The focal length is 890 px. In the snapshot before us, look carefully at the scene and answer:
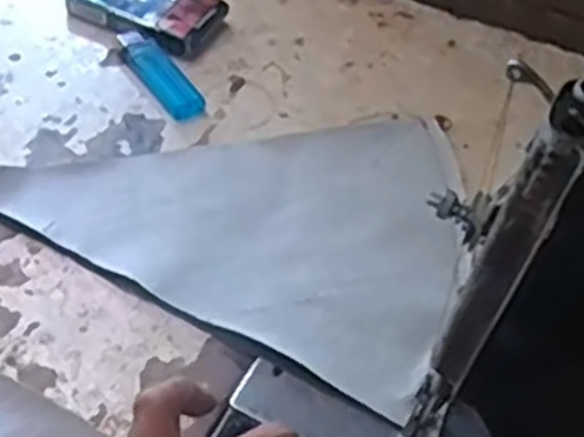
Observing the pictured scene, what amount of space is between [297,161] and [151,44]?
0.433ft

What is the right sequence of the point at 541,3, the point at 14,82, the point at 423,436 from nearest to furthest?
the point at 423,436 < the point at 14,82 < the point at 541,3

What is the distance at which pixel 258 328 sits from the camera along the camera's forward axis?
1.469 feet

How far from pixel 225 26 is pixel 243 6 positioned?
0.115 ft

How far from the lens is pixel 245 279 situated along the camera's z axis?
470mm

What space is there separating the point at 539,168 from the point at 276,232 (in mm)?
222

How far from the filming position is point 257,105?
57.2 centimetres

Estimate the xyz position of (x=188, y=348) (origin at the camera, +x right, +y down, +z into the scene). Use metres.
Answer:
(-0.052, 0.065, 0.440)

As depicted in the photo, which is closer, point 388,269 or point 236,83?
point 388,269

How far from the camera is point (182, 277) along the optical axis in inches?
18.43

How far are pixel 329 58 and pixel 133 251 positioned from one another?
0.215 m

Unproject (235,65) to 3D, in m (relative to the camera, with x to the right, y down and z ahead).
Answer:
(-0.038, -0.102, 0.601)

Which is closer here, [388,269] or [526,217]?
[526,217]

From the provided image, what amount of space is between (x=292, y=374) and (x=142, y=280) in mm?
94

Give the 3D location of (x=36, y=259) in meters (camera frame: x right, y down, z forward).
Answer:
(-0.136, 0.022, 0.463)

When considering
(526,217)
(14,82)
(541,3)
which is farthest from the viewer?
(541,3)

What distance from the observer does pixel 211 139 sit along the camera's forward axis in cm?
54.8

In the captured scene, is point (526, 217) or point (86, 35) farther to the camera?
point (86, 35)

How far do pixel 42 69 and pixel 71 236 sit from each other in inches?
5.97

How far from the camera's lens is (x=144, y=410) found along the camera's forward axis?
351 mm

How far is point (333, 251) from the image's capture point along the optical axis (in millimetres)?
492

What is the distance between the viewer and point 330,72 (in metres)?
0.605

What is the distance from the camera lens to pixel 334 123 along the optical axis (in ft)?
1.870
